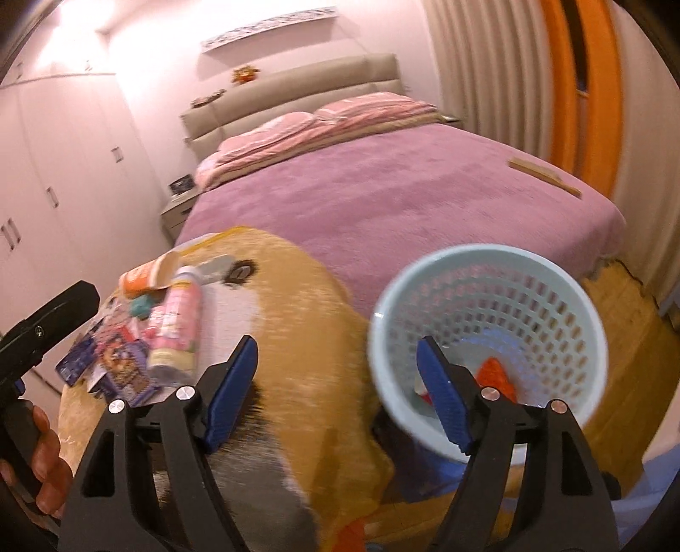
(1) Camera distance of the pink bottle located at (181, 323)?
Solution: Somewhere near 244 mm.
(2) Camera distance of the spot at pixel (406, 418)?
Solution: Somewhere near 183 mm.
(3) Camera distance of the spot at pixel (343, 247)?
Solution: Somewhere near 655 mm.
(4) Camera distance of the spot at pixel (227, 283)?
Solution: Somewhere near 334 mm.
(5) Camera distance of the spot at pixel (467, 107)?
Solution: Somewhere near 1749 mm.
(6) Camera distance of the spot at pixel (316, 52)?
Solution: Somewhere near 1651 mm.
